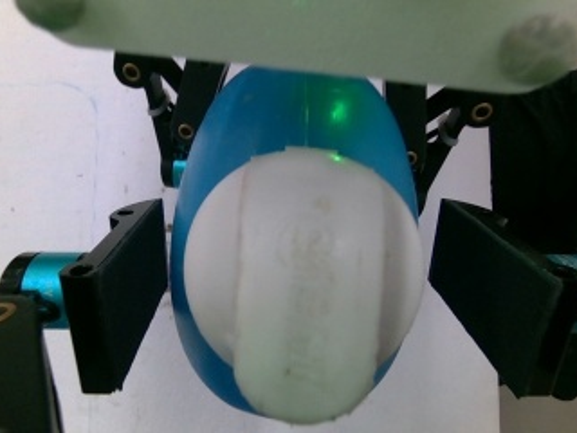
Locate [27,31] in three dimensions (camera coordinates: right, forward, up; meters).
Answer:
(-0.211, 0.303, 0.150)

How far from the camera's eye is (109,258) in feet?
0.24

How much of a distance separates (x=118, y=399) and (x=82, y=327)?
0.26m

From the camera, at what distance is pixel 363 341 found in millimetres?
62

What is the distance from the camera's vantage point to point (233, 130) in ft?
0.28

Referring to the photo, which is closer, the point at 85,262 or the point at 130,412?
the point at 85,262

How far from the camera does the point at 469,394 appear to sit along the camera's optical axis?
0.28 metres

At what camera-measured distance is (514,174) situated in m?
0.43

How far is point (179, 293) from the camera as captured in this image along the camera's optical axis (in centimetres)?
9.2

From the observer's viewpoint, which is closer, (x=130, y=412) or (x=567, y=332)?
(x=567, y=332)

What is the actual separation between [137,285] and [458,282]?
0.08 meters

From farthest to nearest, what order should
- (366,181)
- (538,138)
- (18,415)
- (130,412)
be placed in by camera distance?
(538,138) → (130,412) → (366,181) → (18,415)

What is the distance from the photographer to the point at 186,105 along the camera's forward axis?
0.15 meters

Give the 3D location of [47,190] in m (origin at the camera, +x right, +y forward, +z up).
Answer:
(-0.189, 0.295, 0.020)

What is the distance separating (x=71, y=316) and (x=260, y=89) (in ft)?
0.20

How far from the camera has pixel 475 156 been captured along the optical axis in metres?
0.30

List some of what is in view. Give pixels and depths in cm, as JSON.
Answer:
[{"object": "white cap", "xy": [307, 298], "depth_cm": 6.0}]

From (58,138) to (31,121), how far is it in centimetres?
2.7
